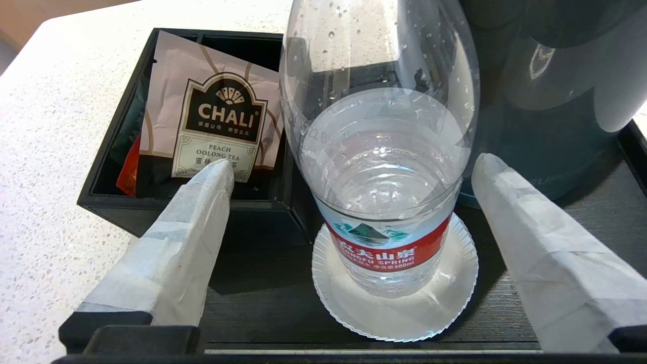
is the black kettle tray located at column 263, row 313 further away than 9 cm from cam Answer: Yep
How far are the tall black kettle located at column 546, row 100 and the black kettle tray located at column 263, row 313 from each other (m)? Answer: 0.207 m
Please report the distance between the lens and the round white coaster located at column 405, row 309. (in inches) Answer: 7.8 in
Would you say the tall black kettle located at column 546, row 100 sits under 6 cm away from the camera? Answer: Nope
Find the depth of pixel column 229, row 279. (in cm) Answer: 24.3 cm
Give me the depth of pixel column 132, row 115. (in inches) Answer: 8.8 in
